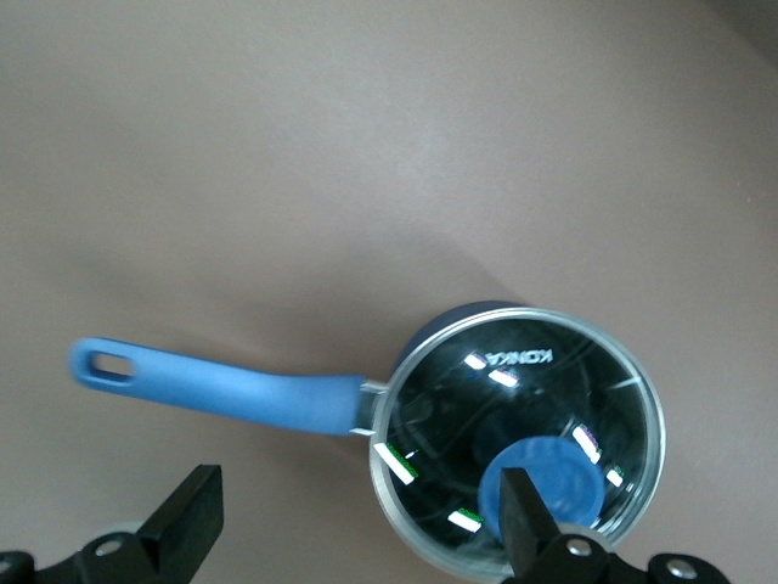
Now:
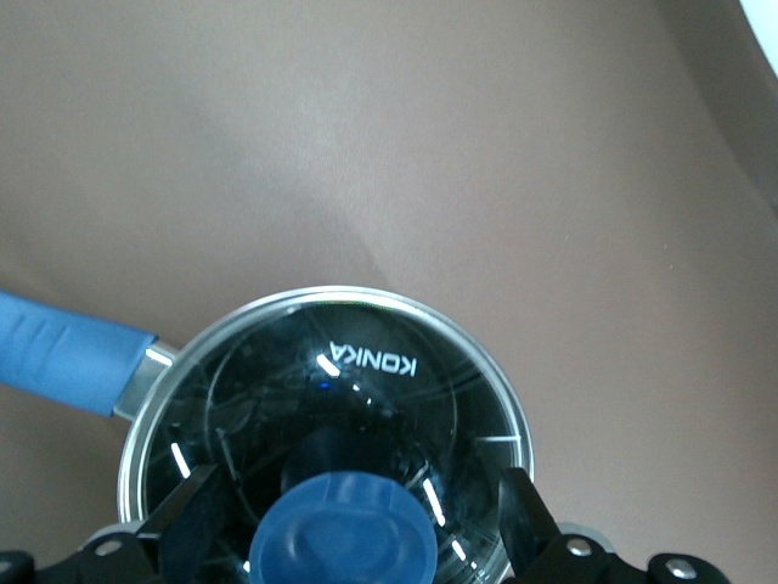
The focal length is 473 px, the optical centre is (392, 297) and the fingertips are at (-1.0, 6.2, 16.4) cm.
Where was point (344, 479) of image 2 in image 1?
[528, 443]
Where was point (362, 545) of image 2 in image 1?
[549, 483]
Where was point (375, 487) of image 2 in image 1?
[548, 444]
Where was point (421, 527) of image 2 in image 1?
[584, 463]
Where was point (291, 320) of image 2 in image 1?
[451, 345]
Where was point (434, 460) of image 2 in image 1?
[582, 416]
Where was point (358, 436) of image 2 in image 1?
[522, 412]
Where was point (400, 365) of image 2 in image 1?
[540, 356]
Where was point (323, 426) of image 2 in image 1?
[494, 410]
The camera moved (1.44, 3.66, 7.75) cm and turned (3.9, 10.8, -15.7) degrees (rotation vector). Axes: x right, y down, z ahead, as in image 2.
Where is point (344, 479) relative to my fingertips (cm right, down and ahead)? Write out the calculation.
Same point in image 1: (528, 443)
Lens distortion: small
Without the rotation = (528, 443) rotated by (-3.9, -10.8, 15.7) degrees = (390, 494)
Disparity in x = 390 − 344 = 46 px
Pixels from centre = 390 − 392 = -2 px
Depth = (focal length × move right − pixels from centre × move ahead) / disparity = (473 × 1.44 − (-2) × 7.75) / 46 = (681.12 − (-15.5)) / 46 = 696.62 / 46 = 15.1 cm
Right of the camera = (x − centre x) × depth / focal length = (344 − 392) × 15.1 / 473 = -1.5 cm
Down from the camera = (y − centre y) × depth / focal length = (479 − 297) × 15.1 / 473 = 5.8 cm
Offset = (right, down, depth) − fingertips = (-1.5, 5.8, 15.1) − (-1.0, 6.2, 16.4) = (-0.5, -0.4, -1.3) cm
Between the fingers? yes
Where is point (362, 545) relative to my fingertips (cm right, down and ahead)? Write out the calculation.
Same point in image 1: (549, 483)
Lens distortion: small
Without the rotation = (549, 483) rotated by (-3.9, -10.8, 15.7) degrees = (400, 538)
Disparity in x = 400 − 362 = 38 px
Pixels from centre = 400 − 392 = 8 px
Depth = (focal length × move right − pixels from centre × move ahead) / disparity = (473 × 1.44 − 8 × 7.75) / 38 = (681.12 − 62) / 38 = 619.12 / 38 = 16.3 cm
Right of the camera = (x − centre x) × depth / focal length = (362 − 392) × 16.3 / 473 = -1.0 cm
Down from the camera = (y − centre y) × depth / focal length = (545 − 297) × 16.3 / 473 = 8.5 cm
Offset = (right, down, depth) − fingertips = (-1.0, 8.5, 16.3) − (-1.0, 6.2, 16.4) = (0.0, 2.3, -0.1) cm
Between the fingers? no
